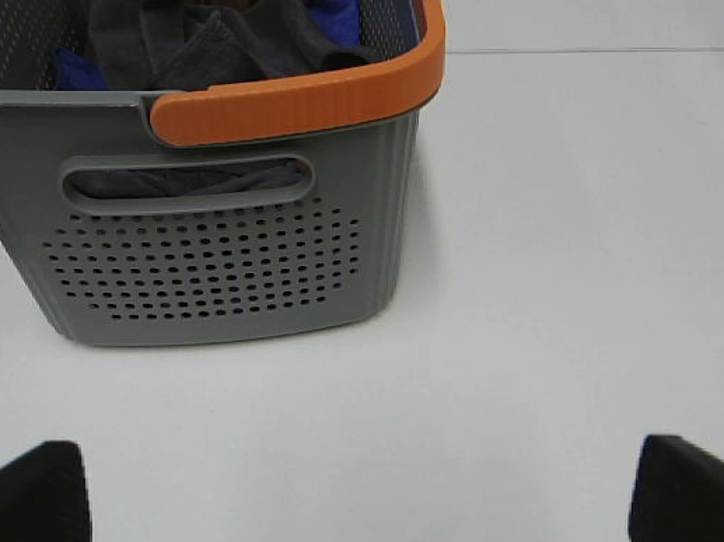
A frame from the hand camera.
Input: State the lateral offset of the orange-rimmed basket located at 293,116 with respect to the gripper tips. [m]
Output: I'd say 0.027 m to the left.
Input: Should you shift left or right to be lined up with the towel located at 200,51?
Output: Pretty sure it's left.
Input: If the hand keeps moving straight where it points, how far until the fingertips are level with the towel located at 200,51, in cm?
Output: 39.0 cm in the pointing direction.
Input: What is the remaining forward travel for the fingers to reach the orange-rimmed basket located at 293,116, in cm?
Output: Around 21.9 cm forward.
